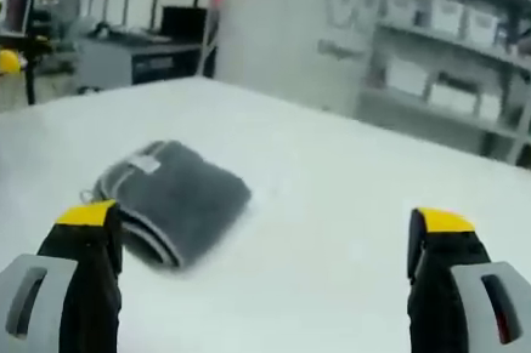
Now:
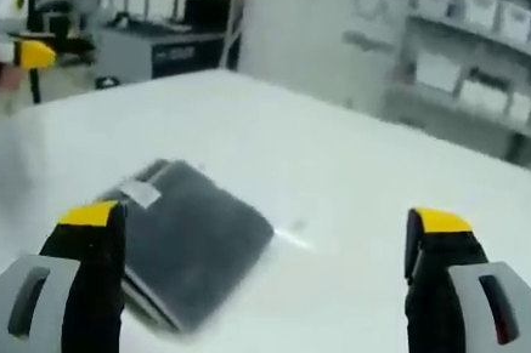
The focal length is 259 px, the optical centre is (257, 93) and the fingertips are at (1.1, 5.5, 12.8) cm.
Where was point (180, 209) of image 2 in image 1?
[178, 175]
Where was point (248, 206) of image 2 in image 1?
[232, 174]
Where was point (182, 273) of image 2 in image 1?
[182, 219]
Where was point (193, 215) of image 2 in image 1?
[188, 178]
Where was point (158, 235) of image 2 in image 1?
[161, 193]
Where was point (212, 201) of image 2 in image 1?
[203, 170]
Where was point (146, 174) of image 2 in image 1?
[146, 150]
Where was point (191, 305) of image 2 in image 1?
[189, 244]
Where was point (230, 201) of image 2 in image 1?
[217, 170]
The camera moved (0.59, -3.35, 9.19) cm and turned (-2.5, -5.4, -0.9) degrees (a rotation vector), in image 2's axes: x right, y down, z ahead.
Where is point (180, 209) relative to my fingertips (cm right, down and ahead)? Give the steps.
Same point in image 1: (178, 175)
Lens distortion: too large to triangulate
Depth by eye ≈ 26.7 cm
Right of the camera ≈ -8.8 cm
Down from the camera ≈ 13.3 cm
Offset = (right, down, depth) - fingertips = (-8.8, 13.3, 26.7) - (1.1, 5.5, 12.8) = (-9.9, 7.8, 13.9) cm
Between the fingers? no
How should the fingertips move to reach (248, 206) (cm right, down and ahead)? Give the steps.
Same point in image 1: (232, 174)
Lens distortion: too large to triangulate
Depth by eye ≈ 29.4 cm
Right of the camera ≈ -1.1 cm
Down from the camera ≈ 13.8 cm
Offset = (right, down, depth) - fingertips = (-1.1, 13.8, 29.4) - (1.1, 5.5, 12.8) = (-2.2, 8.3, 16.6) cm
Between the fingers? no
